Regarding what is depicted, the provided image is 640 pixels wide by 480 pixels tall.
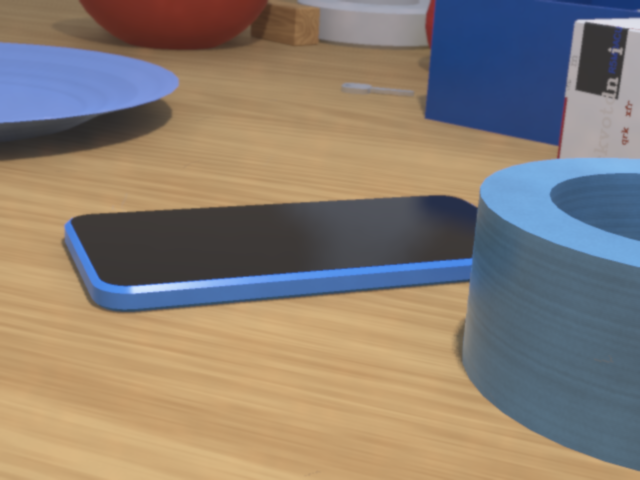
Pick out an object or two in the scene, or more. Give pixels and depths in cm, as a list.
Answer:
- phone [270,250]: 34.1 cm
- key [370,89]: 67.8 cm

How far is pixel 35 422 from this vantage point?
0.240m

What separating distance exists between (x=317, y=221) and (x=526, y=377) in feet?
0.464

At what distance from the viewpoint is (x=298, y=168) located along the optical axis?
480 mm

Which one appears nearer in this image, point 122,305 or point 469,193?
point 122,305

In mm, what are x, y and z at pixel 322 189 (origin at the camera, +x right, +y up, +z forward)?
(1, 22, 447)

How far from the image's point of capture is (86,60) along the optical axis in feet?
2.083

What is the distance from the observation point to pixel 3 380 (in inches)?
10.22

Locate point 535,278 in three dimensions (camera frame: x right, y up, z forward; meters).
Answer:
(0.051, -0.009, 0.242)

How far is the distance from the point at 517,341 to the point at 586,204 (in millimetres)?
69

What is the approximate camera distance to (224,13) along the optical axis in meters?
0.784

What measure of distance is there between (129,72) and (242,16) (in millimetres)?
215

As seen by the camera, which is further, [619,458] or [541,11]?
[541,11]

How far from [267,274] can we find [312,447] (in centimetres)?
9.2

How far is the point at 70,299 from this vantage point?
313 millimetres

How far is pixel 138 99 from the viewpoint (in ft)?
1.751

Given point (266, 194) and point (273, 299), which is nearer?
point (273, 299)

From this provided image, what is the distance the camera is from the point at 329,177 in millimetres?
467
